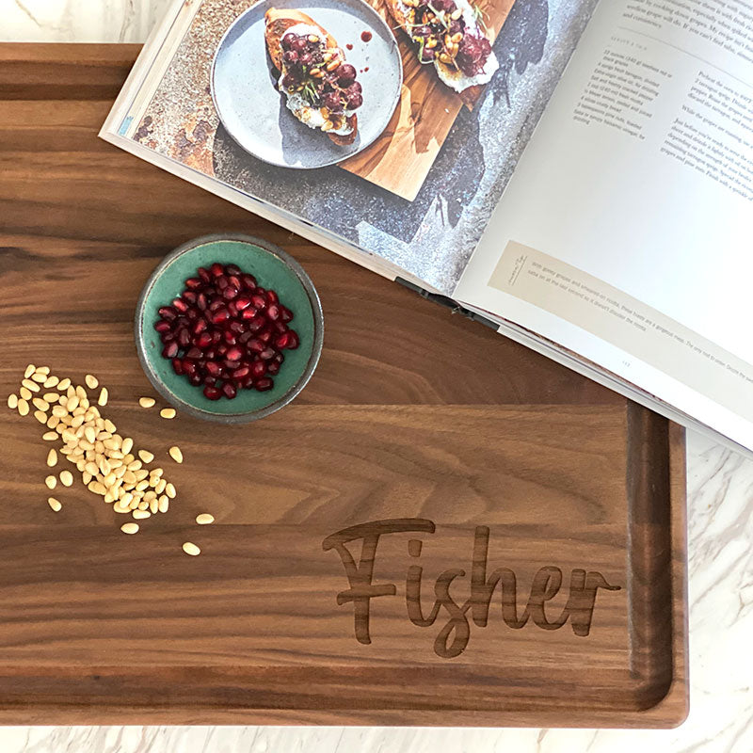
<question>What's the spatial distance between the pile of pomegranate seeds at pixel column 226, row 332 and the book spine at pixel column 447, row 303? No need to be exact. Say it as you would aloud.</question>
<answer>fourteen centimetres</answer>
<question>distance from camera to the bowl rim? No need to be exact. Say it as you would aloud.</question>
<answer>seventy centimetres</answer>
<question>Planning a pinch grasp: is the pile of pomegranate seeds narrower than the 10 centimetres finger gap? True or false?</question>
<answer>true</answer>
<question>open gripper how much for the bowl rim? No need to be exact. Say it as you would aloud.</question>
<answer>eleven centimetres</answer>
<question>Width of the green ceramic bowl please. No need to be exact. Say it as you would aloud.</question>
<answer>eleven centimetres</answer>
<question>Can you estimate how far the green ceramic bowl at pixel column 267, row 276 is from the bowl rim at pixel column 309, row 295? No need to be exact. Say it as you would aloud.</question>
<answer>three centimetres</answer>
